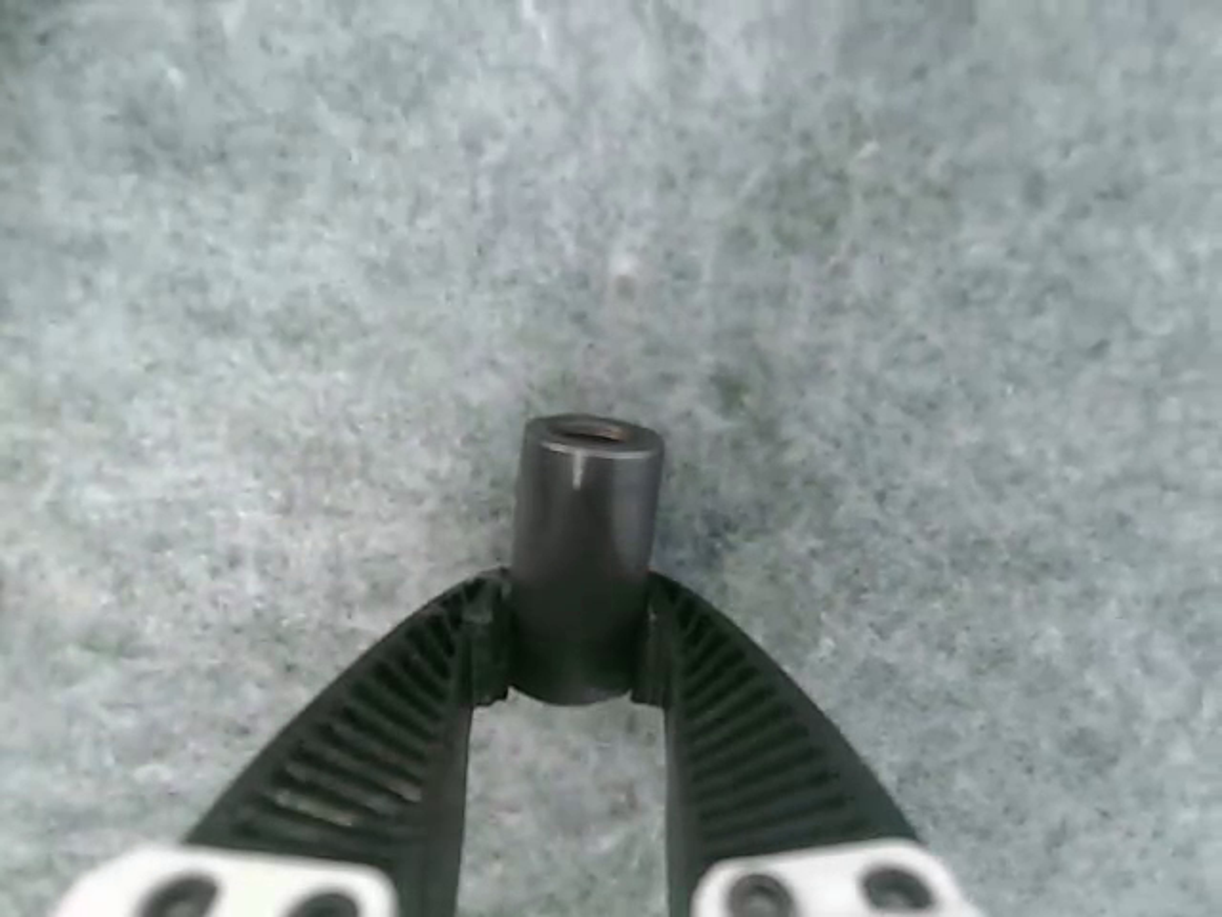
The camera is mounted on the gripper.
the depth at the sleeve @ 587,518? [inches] 4 in.
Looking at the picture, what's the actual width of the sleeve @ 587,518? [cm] 2 cm.
